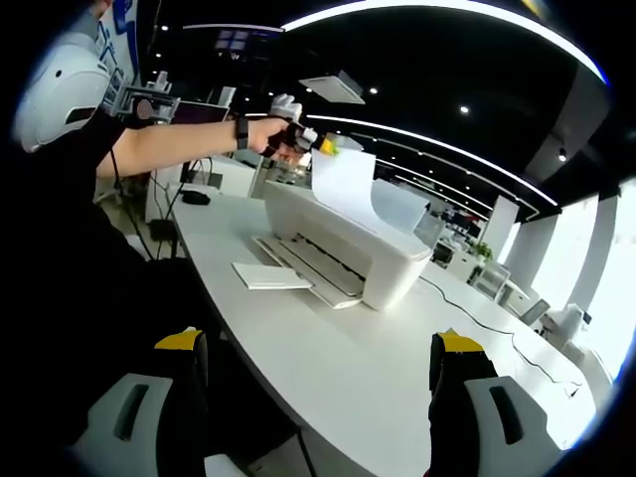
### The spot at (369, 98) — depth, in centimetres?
320.5 cm

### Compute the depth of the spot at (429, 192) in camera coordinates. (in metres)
4.410 m

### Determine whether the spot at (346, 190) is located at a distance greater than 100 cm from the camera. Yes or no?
no

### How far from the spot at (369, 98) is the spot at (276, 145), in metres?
3.895 m

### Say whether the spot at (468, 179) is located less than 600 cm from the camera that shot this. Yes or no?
yes

